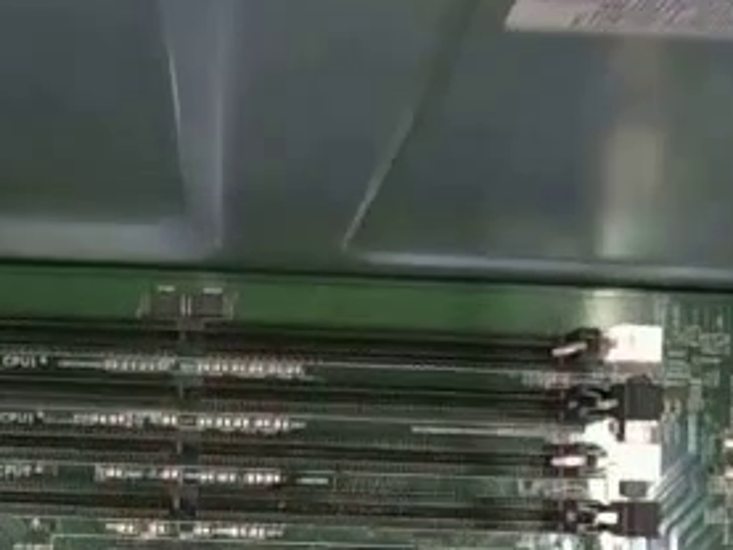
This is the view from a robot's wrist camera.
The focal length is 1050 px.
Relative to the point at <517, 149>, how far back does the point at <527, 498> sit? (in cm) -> 5.6 cm
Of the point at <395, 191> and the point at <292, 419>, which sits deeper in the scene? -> The point at <292, 419>
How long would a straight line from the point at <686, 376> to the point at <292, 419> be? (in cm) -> 7.6 cm
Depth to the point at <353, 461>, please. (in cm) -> 19.3 cm
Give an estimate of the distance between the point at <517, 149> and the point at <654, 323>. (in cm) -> 8.2 cm
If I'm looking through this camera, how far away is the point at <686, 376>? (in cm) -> 20.8 cm
